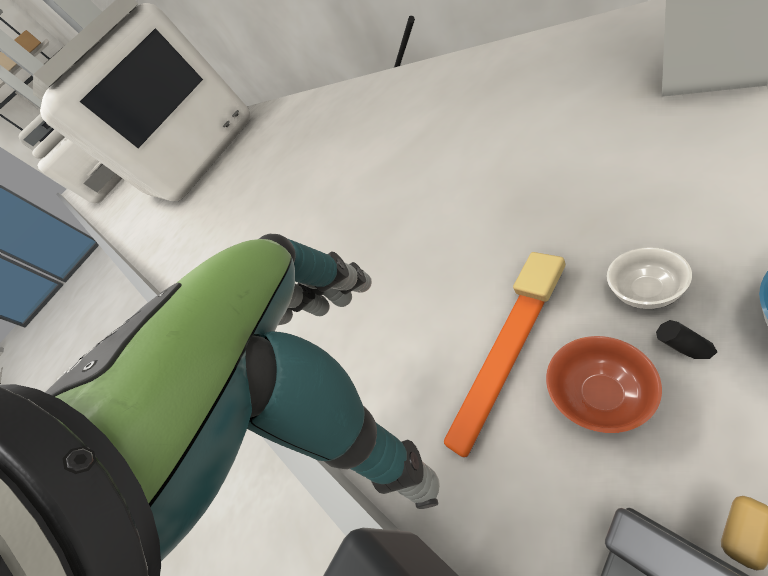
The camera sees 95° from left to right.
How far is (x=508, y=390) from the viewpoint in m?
0.381

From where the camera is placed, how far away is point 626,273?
37.0 centimetres

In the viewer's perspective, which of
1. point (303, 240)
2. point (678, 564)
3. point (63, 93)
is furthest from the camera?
point (63, 93)

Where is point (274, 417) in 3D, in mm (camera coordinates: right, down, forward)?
(-29, 34, 94)

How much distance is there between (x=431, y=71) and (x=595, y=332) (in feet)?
2.579

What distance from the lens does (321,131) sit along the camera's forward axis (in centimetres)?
104.5

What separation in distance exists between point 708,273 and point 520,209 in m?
0.224

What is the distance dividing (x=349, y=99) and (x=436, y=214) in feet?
2.227

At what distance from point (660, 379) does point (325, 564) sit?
1388 millimetres

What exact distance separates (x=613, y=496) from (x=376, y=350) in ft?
0.994

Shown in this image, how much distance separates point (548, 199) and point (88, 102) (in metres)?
1.427

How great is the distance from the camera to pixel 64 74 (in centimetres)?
111.7

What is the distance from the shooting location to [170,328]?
83 mm

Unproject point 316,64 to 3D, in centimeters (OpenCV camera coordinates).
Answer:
(-47.0, -155.5, 245.3)

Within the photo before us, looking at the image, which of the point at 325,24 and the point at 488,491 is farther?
the point at 325,24

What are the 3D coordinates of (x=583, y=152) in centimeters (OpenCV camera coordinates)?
(28.2, -19.2, 49.9)

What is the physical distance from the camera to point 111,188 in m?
2.447

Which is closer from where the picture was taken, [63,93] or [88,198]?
[63,93]

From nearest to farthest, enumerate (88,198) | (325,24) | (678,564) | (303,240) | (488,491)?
(678,564) → (488,491) → (303,240) → (325,24) → (88,198)

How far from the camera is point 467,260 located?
504 mm

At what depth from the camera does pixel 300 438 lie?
0.332 feet

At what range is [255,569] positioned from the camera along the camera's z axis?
4.508 ft
